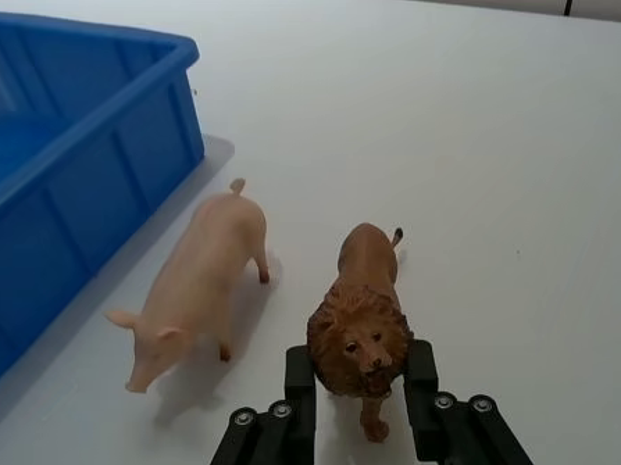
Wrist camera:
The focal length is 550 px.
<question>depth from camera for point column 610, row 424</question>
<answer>20.0 centimeters</answer>
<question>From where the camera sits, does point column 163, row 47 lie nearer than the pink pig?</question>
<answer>no</answer>
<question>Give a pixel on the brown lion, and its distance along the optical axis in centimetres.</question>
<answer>column 360, row 307, 16.7 centimeters</answer>
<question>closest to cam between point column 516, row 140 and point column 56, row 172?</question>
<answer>point column 56, row 172</answer>
